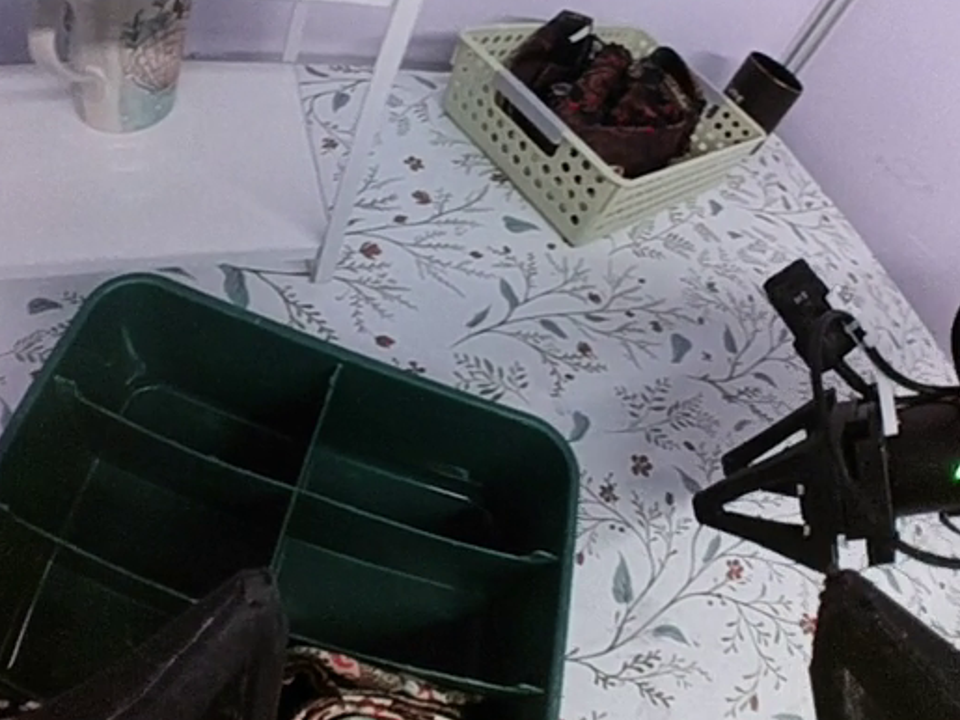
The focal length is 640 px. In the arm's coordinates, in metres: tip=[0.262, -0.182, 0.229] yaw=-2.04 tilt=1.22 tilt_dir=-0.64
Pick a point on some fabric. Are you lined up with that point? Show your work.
Fabric: pixel (340, 702)
Where the gripper would land if it went straight down: (372, 689)
Offset right in the image ≈ -0.010 m
Offset up in the image ≈ -0.006 m
Image right, in the arm's axes = (cos(yaw), sin(yaw)) = (cos(-2.04), sin(-2.04)) = (-0.452, -0.892)
Image up, in the arm's axes = (-sin(yaw), cos(yaw)) = (0.892, -0.452)
Move = offset right × image right + offset up × image up = -0.010 × (-0.452, -0.892) + (-0.006) × (0.892, -0.452) = (-0.001, 0.012) m
New position = tip + move = (0.262, -0.182) + (-0.001, 0.012) = (0.261, -0.170) m
Length of the move = √((-0.001)² + 0.012²) = 0.012 m
Lined up (within 0.02 m)? 0.012 < 0.02, so yes
